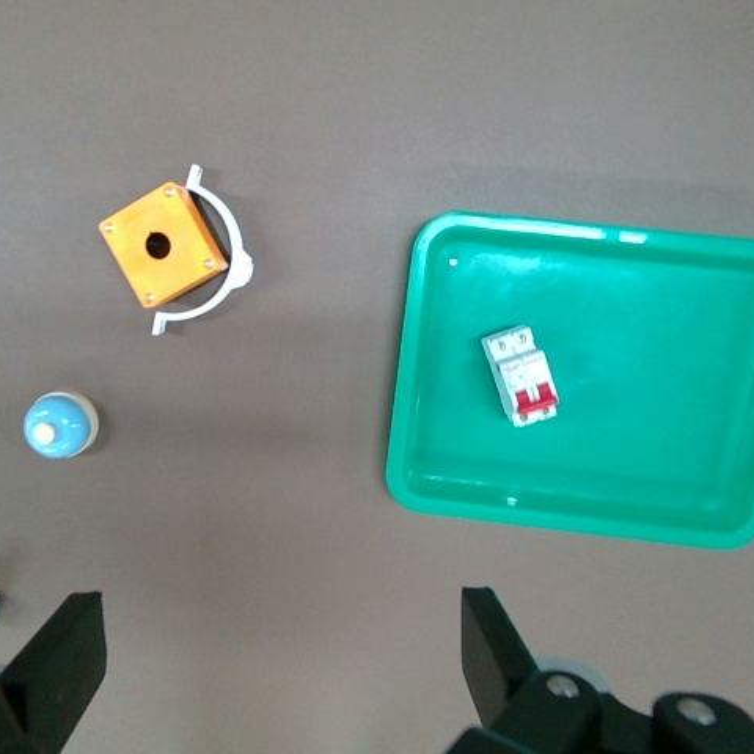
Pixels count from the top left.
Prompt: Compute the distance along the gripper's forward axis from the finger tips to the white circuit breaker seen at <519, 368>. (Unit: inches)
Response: 12.6 in ahead.

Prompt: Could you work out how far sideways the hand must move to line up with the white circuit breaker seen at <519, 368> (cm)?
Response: Just about 16.9 cm right.

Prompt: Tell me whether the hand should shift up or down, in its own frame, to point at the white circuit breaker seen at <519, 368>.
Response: Move up.

